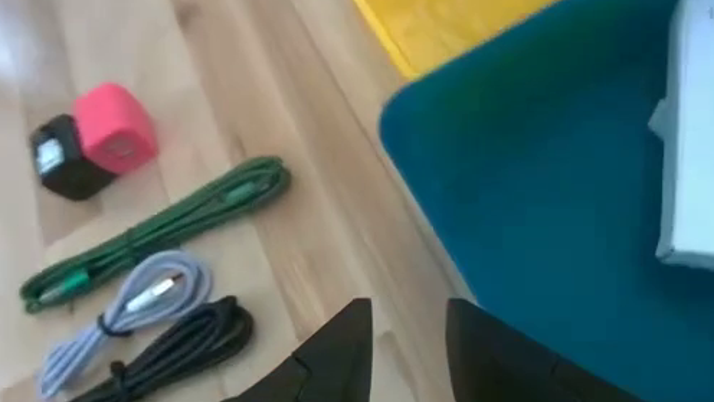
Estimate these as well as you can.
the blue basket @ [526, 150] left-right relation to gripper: Right.
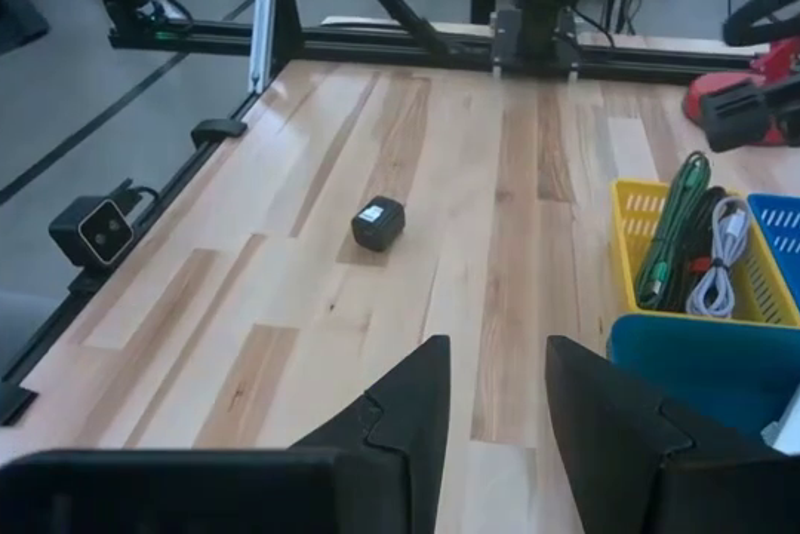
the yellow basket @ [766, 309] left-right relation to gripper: Right.
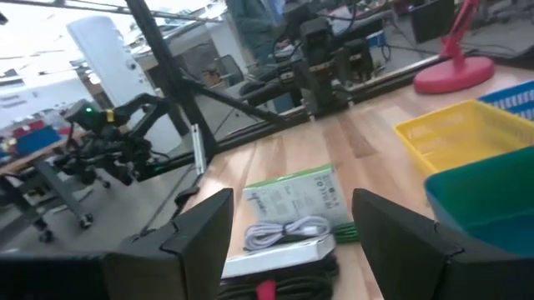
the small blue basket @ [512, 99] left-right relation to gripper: Right.
